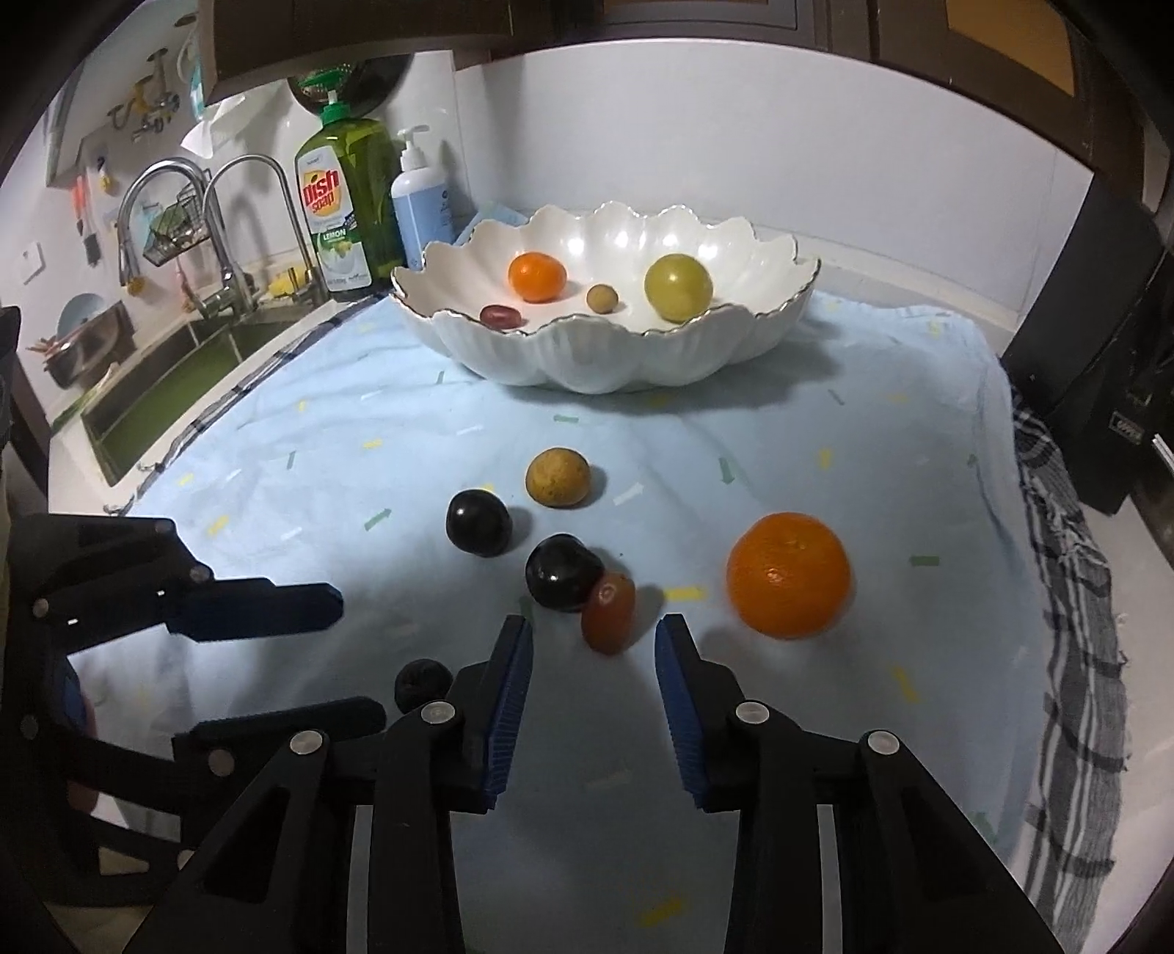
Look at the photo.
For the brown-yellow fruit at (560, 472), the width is 3 centimeters.
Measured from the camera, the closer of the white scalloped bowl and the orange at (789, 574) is the orange.
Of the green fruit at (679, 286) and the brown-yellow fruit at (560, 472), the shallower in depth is the brown-yellow fruit.
